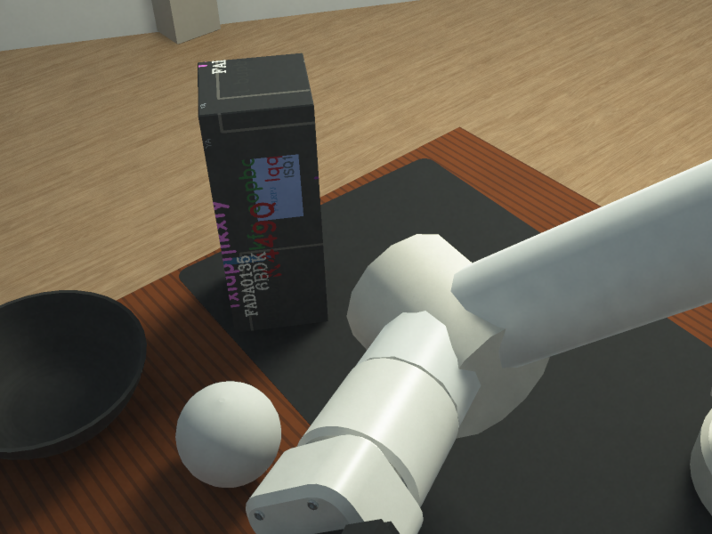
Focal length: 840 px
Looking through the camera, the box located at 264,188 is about 22.1 inches away.
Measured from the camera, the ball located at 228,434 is 19.8 inches away.
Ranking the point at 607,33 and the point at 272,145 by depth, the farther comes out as the point at 607,33.
